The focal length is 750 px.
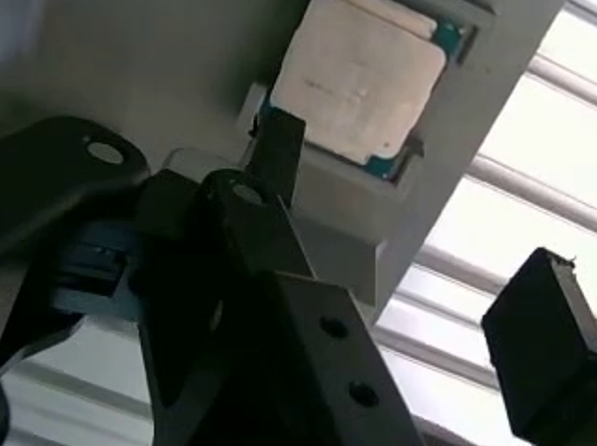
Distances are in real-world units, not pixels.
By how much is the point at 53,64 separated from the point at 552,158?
0.17 m

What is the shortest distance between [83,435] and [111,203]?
25.2cm

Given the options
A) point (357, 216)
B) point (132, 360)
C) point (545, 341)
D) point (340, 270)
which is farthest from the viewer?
point (132, 360)

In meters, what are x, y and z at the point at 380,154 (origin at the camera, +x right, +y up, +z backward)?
(0.026, 0.021, -0.230)

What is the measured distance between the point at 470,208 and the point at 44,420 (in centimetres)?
20.3

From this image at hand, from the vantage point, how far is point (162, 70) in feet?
0.78

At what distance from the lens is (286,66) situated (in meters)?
0.22

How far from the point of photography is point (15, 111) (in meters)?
0.25

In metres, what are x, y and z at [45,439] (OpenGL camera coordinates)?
(-0.110, -0.095, -0.330)

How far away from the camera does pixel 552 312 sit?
0.13 m

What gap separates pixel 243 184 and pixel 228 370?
33 millimetres

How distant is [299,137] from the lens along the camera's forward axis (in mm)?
140

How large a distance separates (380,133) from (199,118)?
0.197 ft

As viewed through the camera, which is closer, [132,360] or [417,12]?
[417,12]

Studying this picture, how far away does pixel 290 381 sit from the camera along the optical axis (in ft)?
0.26

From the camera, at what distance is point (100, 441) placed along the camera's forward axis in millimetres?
328

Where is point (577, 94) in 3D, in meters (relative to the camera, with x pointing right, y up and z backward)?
(0.090, 0.042, -0.235)

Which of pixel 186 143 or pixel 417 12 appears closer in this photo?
pixel 417 12

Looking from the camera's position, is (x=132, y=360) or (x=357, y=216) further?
(x=132, y=360)

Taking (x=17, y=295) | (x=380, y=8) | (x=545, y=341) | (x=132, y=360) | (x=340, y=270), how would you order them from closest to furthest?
(x=17, y=295), (x=545, y=341), (x=380, y=8), (x=340, y=270), (x=132, y=360)

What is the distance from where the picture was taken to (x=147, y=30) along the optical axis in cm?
23.4

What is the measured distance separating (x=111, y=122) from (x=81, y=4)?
1.48 inches

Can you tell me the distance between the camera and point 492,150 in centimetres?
24.6
